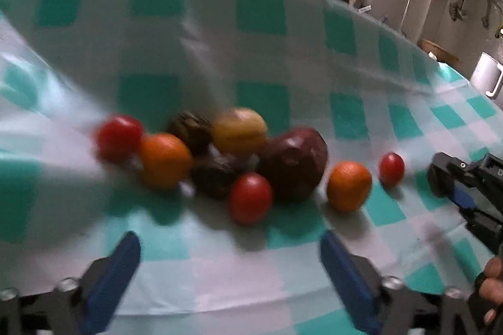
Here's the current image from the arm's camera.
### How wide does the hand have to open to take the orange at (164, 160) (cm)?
3.9 centimetres.

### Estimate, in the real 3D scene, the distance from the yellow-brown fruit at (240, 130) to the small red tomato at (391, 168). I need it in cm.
18.2 centimetres.

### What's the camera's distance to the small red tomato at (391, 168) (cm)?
23.6 centimetres.

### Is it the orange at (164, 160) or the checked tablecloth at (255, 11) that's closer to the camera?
The orange.

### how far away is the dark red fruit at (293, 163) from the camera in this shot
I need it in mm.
175 millimetres.

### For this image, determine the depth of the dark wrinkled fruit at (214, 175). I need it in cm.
17.6 centimetres.

